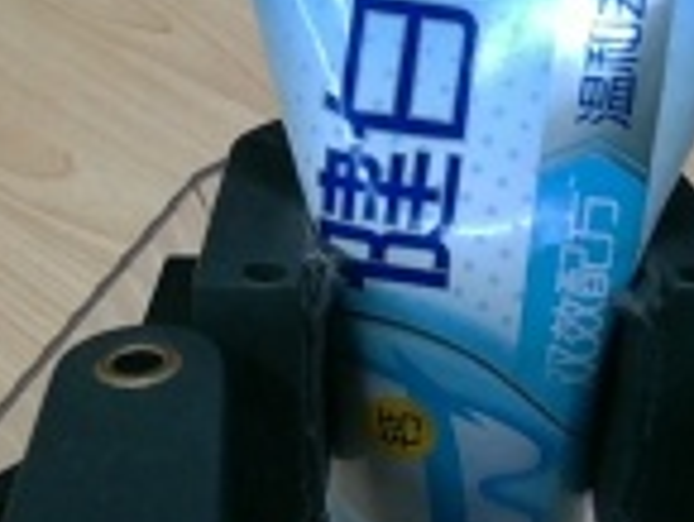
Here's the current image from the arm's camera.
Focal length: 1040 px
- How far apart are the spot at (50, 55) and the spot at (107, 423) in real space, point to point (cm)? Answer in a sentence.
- From the spot at (50, 55) to the spot at (107, 423) it is 31.0 cm.
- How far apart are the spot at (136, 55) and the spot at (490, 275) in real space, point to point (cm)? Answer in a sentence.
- From the spot at (136, 55) to the spot at (490, 275) it is 28.9 cm.
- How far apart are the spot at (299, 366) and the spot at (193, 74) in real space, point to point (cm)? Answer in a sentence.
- From the spot at (299, 366) to the spot at (193, 74) it is 27.7 cm.
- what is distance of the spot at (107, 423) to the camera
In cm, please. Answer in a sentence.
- Relative to the camera, the spot at (107, 423) sits at a depth of 6.7 cm.
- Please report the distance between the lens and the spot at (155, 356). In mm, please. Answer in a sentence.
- Measured from the camera, the spot at (155, 356) is 75 mm away.
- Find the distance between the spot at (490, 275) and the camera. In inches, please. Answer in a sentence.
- Relative to the camera, the spot at (490, 275) sits at a depth of 3.2 in.
